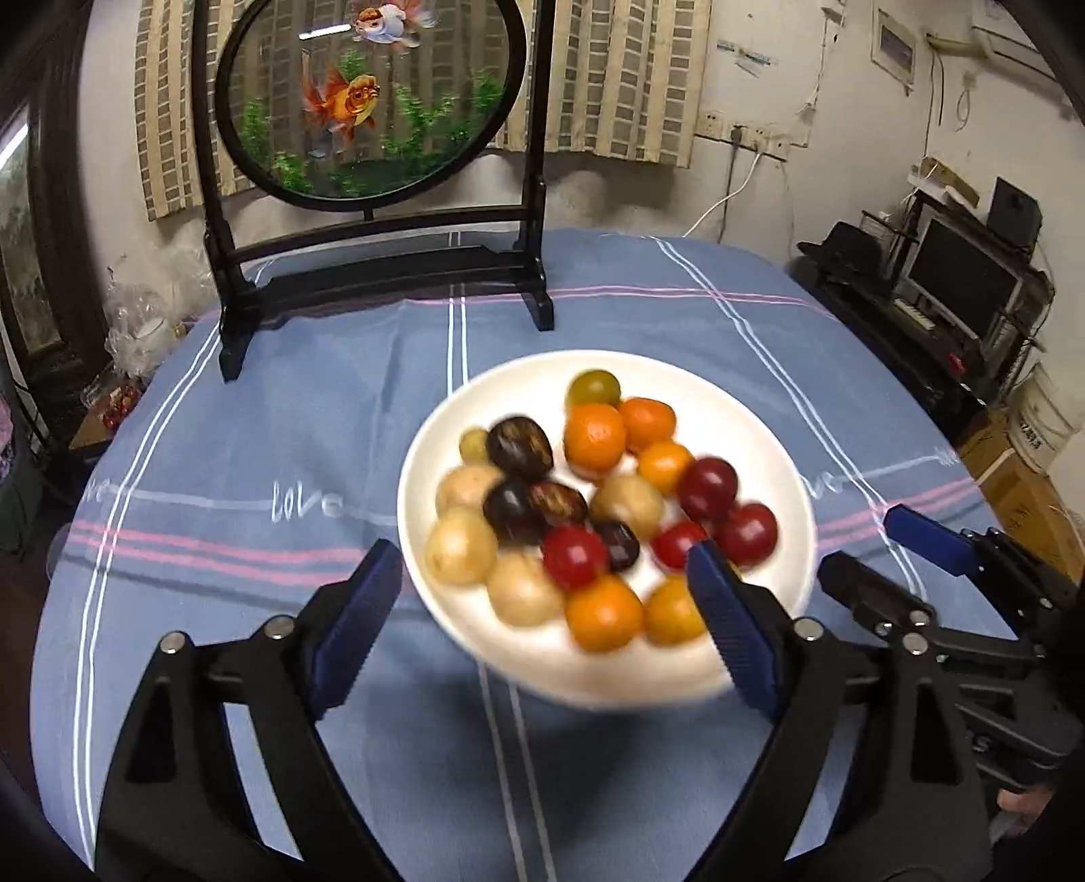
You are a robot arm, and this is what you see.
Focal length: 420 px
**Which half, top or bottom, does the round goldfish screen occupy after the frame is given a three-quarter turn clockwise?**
bottom

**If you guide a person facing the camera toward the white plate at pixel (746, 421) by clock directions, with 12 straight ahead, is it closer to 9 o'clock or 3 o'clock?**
9 o'clock

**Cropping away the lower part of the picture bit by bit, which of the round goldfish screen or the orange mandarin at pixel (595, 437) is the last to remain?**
the round goldfish screen

